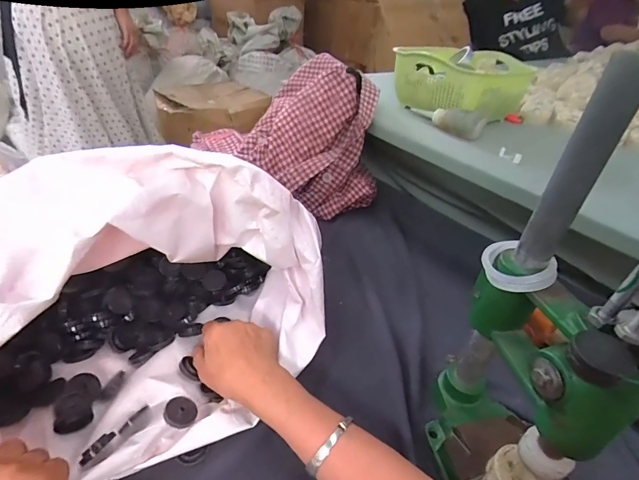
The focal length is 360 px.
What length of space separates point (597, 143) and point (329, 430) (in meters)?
0.32

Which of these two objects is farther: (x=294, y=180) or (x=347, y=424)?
(x=294, y=180)

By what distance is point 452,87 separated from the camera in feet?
2.24

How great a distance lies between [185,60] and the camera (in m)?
2.10

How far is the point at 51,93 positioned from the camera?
3.741ft

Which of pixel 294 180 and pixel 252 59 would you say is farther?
pixel 252 59

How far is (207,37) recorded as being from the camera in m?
2.22

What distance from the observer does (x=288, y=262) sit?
0.44m

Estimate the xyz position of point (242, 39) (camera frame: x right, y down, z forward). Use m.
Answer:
(-0.504, -1.311, 2.394)

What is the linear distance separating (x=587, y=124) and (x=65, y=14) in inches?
51.56

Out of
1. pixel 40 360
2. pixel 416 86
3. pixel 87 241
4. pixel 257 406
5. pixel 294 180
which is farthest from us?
pixel 416 86

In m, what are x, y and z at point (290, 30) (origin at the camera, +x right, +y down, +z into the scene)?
(-0.205, -1.460, 2.540)

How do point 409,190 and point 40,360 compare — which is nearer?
point 40,360

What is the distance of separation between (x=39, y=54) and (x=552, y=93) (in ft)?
4.76

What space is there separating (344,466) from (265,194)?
0.882ft

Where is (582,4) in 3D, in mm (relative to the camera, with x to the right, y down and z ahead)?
(1112, -996, 1544)

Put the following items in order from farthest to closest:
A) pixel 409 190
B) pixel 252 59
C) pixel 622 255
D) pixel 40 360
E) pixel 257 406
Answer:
pixel 252 59 > pixel 409 190 > pixel 622 255 > pixel 40 360 > pixel 257 406

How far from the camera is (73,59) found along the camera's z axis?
109.3 centimetres

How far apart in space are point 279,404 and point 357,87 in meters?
0.55

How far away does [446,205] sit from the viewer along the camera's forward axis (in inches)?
32.11

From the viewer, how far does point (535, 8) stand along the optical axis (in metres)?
1.73

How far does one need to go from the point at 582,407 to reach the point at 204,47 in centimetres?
254.3

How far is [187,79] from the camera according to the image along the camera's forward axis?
2.05 metres
